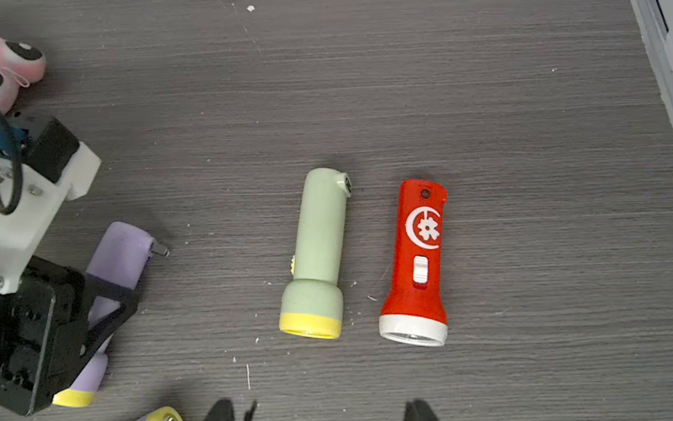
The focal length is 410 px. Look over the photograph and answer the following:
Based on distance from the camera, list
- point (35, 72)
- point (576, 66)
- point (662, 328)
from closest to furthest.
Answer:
point (662, 328), point (35, 72), point (576, 66)

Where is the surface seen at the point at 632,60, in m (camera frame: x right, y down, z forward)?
(0.290, -0.138, 0.401)

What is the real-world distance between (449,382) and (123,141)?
33.9 centimetres

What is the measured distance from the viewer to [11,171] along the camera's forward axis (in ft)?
0.68

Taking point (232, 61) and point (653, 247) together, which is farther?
point (232, 61)

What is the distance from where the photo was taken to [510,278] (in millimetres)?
338

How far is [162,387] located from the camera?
318mm

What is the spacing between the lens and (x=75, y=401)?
0.28 metres

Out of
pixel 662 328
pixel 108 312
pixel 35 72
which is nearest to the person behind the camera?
pixel 108 312

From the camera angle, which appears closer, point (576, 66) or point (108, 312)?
point (108, 312)

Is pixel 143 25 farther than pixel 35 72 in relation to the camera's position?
Yes

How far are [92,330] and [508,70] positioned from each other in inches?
15.81

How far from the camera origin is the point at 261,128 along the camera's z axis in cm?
37.7

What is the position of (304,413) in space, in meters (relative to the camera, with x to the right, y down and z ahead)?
(-0.024, 0.139, 0.313)

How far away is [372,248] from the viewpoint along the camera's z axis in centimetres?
34.6

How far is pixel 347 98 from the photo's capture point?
0.39 metres

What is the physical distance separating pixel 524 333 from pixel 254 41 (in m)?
0.35

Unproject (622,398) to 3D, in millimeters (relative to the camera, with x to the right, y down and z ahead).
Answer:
(209, 127, 314)

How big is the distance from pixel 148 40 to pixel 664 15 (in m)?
0.54

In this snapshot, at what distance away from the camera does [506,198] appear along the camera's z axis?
35.7cm

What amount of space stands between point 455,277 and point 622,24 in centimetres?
30.8

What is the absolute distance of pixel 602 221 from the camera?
13.85 inches

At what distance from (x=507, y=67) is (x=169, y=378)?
39.2 centimetres
